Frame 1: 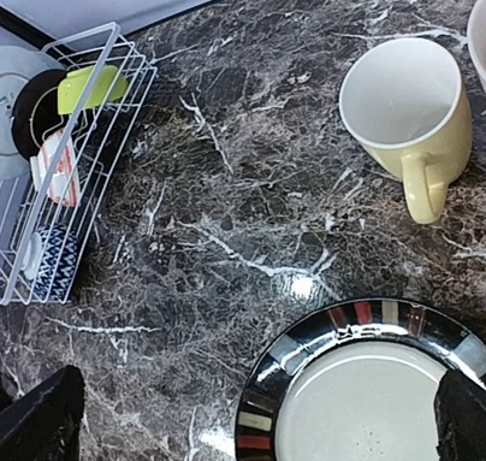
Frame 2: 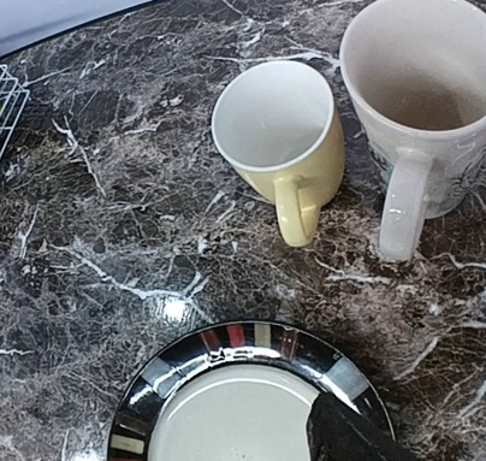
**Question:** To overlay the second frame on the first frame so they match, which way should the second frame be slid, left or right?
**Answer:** right

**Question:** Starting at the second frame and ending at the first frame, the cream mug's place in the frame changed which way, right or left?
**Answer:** right

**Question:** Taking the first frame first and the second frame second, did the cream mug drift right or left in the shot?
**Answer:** left

